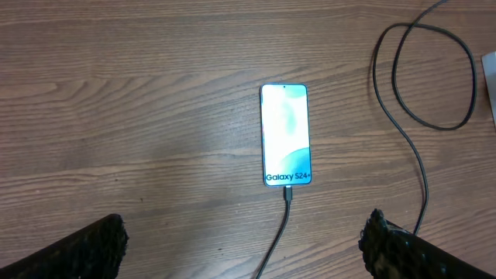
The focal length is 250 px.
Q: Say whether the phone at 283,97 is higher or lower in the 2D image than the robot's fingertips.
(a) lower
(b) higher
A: b
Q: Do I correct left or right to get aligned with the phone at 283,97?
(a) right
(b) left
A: a
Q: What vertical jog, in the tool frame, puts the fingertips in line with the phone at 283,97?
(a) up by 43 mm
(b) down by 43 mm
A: b
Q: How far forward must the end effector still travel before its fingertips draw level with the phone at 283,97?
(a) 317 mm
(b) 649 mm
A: a
